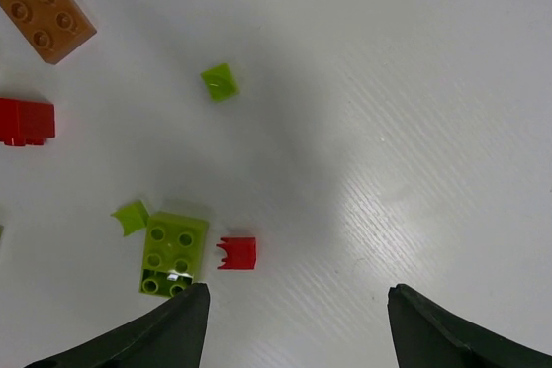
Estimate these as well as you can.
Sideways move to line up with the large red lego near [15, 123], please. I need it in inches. 5.6 inches left.
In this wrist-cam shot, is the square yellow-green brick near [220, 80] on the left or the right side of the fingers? left
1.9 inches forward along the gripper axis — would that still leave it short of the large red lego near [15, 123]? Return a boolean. True
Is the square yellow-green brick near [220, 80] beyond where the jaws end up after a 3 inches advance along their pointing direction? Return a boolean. True
